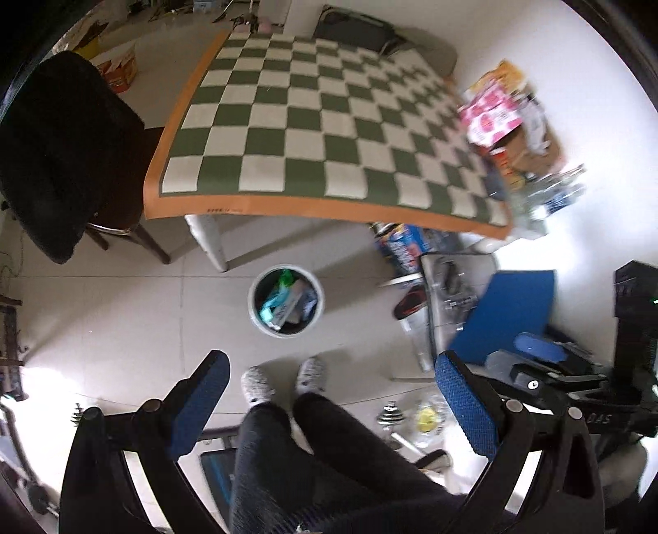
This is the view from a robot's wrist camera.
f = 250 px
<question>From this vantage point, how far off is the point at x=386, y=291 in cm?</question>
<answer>123.2cm</answer>
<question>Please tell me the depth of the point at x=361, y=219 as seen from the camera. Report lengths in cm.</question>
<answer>47.4cm</answer>
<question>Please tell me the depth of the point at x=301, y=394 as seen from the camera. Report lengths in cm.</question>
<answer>92.5cm</answer>
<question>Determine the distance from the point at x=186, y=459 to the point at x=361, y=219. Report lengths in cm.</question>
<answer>118.7cm</answer>
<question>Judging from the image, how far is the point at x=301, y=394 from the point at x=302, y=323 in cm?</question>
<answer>30.8cm</answer>
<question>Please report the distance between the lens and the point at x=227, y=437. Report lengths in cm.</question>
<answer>83.4cm</answer>
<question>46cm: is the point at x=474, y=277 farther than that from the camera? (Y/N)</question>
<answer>Y</answer>
